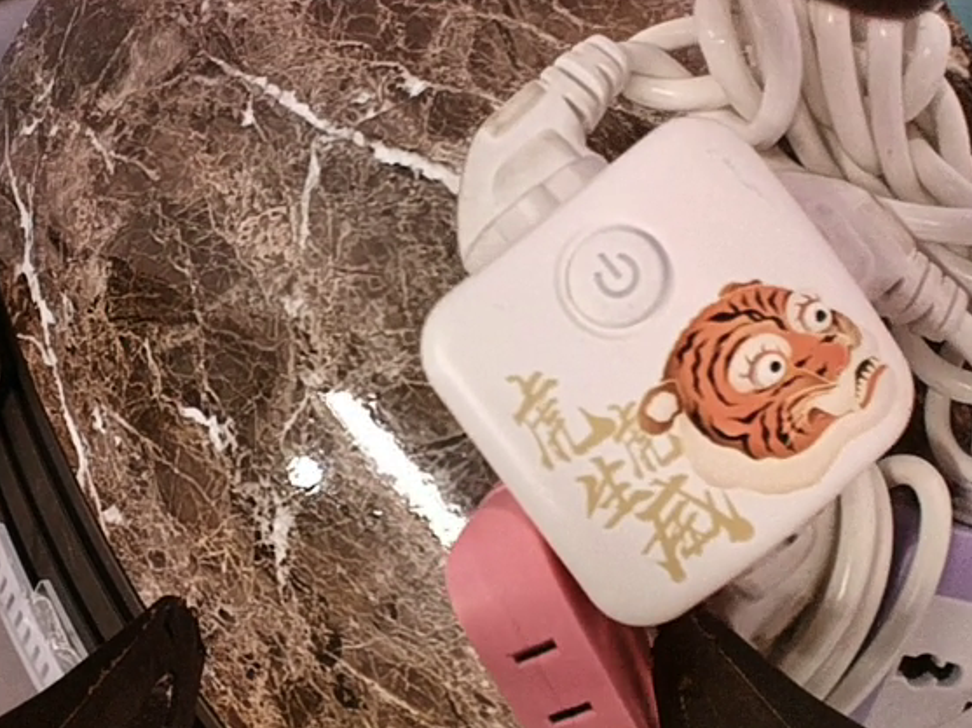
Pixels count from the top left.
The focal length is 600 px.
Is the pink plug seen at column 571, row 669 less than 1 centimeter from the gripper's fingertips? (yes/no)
no
